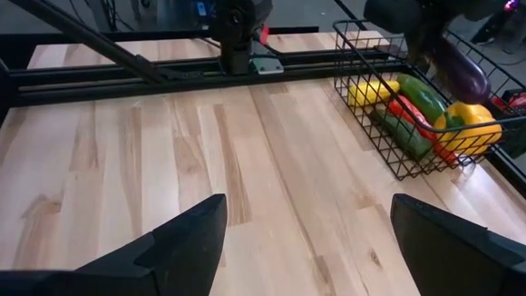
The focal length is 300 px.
Query: please estimate depth for the yellow pepper located at (468, 143)
A: 434 millimetres
B: 1906 millimetres
C: 3994 millimetres
D: 910 millimetres
Result: A
Query: Okay, and how long is the eggplant?
A: 54 millimetres
B: 28 millimetres
C: 105 millimetres
D: 14 millimetres
Result: C
